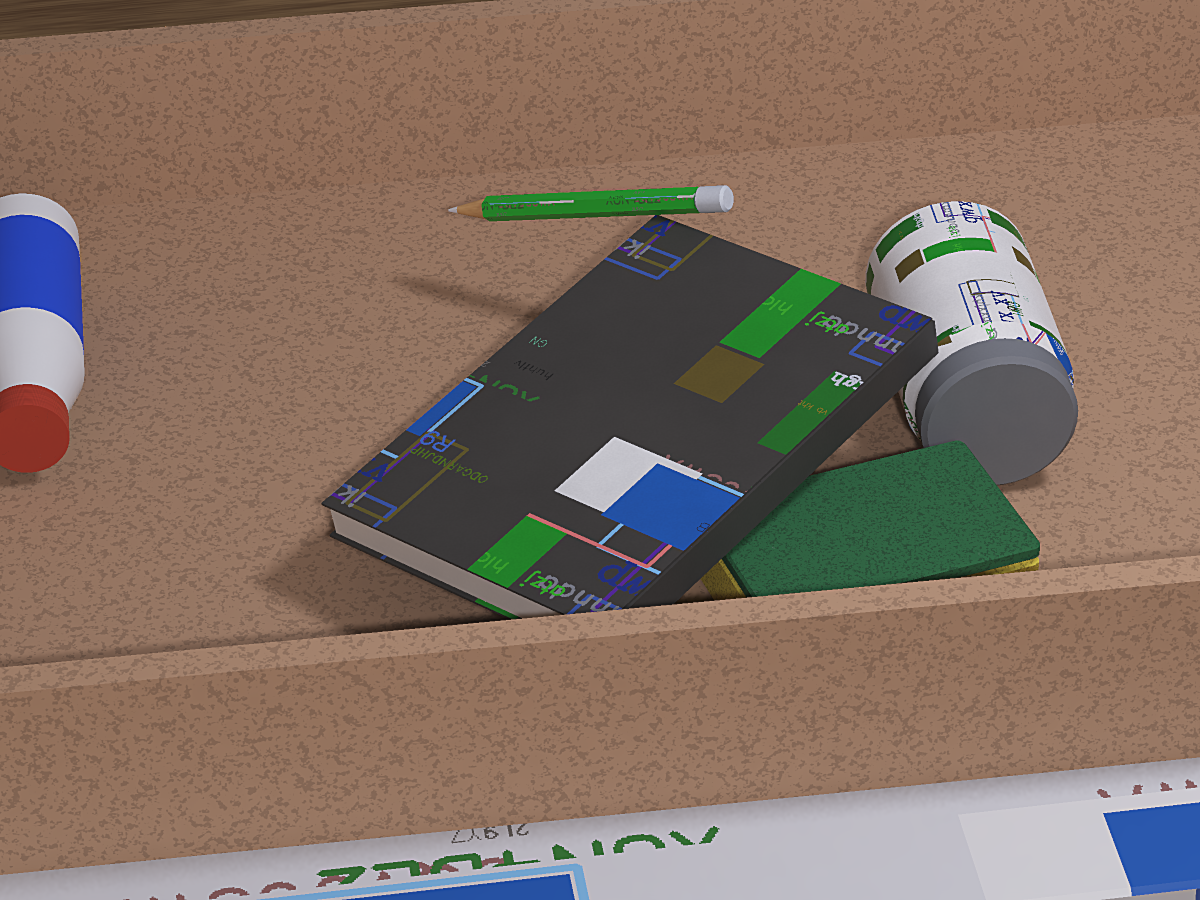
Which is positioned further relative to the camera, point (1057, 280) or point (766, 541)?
point (1057, 280)

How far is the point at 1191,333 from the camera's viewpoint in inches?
59.73

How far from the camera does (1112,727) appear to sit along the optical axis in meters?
1.314

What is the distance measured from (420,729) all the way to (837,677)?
0.134m

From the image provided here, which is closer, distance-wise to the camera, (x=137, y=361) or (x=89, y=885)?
(x=89, y=885)

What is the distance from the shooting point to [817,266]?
1.558 m

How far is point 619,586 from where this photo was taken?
4.355ft

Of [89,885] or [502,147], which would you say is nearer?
[89,885]

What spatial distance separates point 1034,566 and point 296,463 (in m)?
0.276

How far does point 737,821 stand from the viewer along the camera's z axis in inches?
51.38

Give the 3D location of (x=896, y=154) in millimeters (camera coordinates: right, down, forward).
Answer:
(120, -119, 1622)

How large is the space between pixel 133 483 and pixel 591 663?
25.4 centimetres

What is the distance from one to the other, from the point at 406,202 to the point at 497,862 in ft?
1.274

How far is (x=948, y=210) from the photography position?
1476 mm

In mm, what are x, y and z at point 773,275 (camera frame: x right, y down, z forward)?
(62, -63, 1443)

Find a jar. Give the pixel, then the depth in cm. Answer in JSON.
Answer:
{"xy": [981, 338], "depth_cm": 141.7}

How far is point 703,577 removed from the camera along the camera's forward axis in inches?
54.94

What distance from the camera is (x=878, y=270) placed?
1.479 metres
